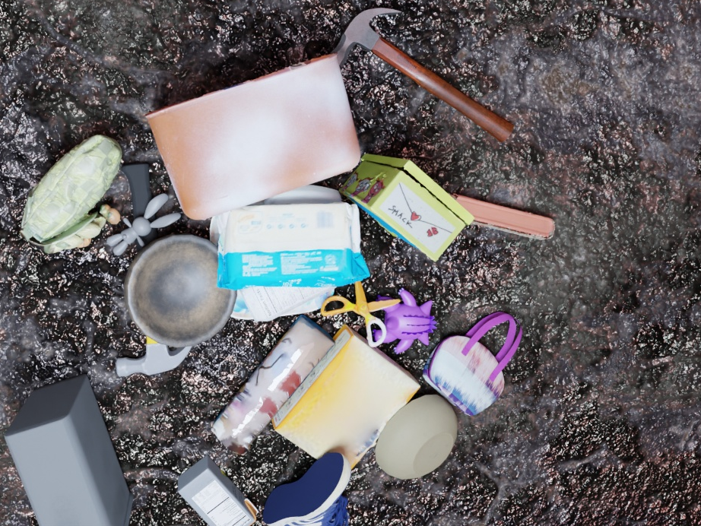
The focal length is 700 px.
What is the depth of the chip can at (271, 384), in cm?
108.2
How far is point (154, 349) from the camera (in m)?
1.038
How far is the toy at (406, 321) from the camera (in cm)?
109.8
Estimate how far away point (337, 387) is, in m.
1.060
